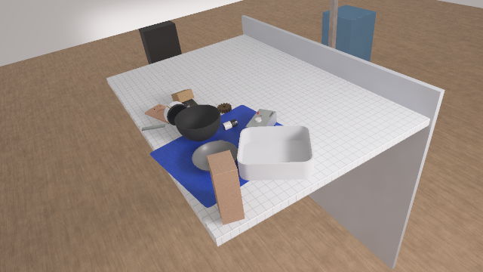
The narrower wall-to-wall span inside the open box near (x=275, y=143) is 17 cm.
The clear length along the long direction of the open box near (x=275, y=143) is 21 cm.
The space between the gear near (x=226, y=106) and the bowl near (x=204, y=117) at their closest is 8 cm.
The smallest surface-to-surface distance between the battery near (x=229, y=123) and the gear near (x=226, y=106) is 8 cm.
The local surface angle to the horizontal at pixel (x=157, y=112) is 2 degrees.
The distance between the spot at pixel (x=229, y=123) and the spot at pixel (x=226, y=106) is 13 cm.
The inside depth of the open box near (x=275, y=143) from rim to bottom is 6 cm.
